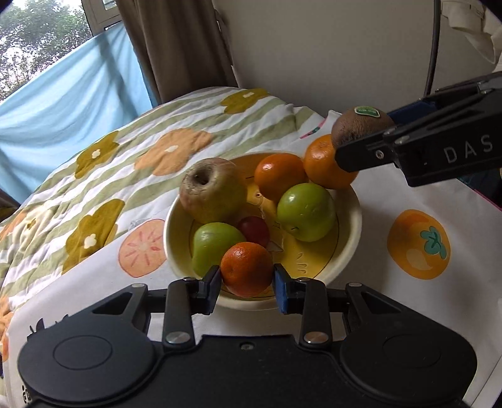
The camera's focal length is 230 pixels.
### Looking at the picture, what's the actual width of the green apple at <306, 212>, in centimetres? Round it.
5cm

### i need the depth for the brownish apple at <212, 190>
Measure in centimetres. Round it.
22cm

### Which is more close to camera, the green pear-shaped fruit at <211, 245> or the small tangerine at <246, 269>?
the small tangerine

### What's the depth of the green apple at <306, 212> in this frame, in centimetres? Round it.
20cm

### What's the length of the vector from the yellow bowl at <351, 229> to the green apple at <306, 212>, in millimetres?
47mm

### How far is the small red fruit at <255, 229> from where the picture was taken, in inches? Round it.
9in

